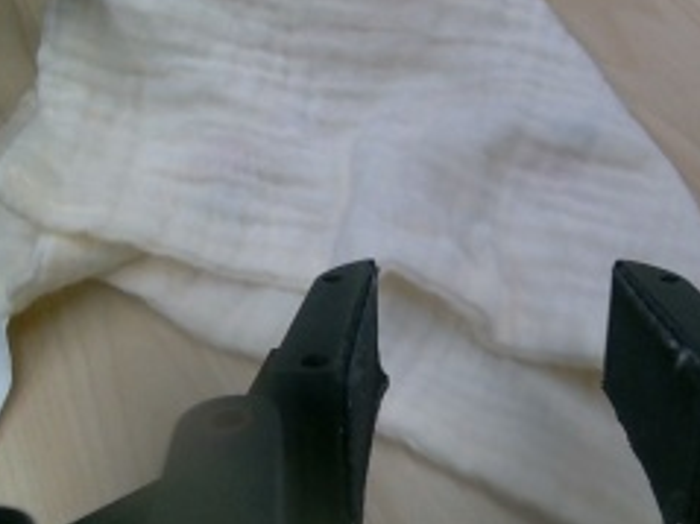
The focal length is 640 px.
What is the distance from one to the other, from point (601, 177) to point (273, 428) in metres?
0.12

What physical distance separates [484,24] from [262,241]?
0.09 meters

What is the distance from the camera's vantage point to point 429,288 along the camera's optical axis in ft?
0.52

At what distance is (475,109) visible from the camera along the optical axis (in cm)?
17.0

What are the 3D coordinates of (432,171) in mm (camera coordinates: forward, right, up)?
(167, 22, 24)

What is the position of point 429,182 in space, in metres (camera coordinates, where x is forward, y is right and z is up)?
(0.167, 0.021, 0.021)

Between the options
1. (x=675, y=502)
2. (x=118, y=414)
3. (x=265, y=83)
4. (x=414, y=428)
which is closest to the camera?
(x=675, y=502)

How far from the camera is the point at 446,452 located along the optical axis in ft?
0.47

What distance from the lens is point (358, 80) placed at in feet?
0.61

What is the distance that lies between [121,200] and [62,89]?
48 mm

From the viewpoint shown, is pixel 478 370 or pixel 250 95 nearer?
pixel 478 370

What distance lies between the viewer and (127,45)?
8.08 inches

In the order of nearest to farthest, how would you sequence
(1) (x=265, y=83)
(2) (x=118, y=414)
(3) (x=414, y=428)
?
(3) (x=414, y=428) < (2) (x=118, y=414) < (1) (x=265, y=83)

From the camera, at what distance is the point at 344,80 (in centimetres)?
18.9

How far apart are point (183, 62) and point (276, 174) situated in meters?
0.05

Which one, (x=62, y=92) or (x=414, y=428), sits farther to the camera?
(x=62, y=92)

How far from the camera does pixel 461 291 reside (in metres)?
0.16

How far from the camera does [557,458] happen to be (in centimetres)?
13.7

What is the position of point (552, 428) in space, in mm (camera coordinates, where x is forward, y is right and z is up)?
(141, 46, -38)

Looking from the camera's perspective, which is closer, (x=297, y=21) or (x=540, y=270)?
(x=540, y=270)

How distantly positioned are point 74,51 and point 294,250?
0.327ft

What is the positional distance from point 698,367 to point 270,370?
49 millimetres

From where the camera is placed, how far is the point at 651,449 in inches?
3.18
